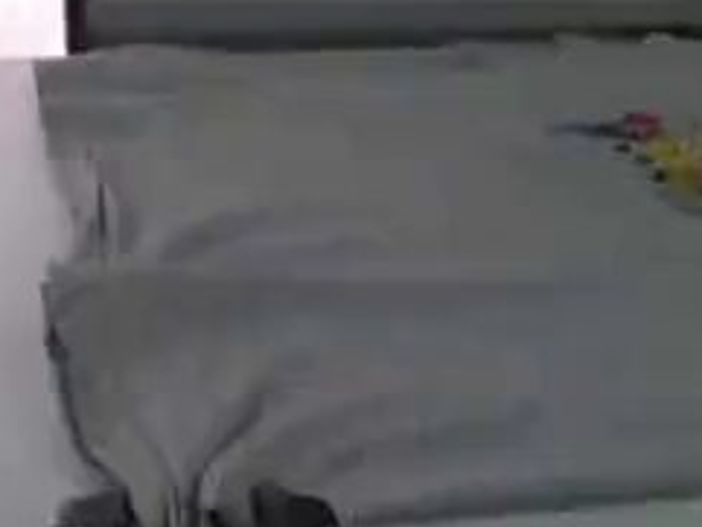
I want to know how far the cloth at 514,292 is from the camera. In centimeters, please. Digits only.
35.1
Could you estimate how far the spot at 16,339 is from the camera, in centimeters? Digits only.
29.7
Is distance camera to the spot at 406,516 smaller than 41 cm? (yes/no)
Yes
From where this photo was taken, how far away is the spot at 551,199, in centimeters? Digits only.
44.0
Distance of the spot at 700,301 from the lens, in centimeters? Digits only.
36.2
Estimate depth: the spot at 161,181. In centimeters, please. Digits only.
41.7
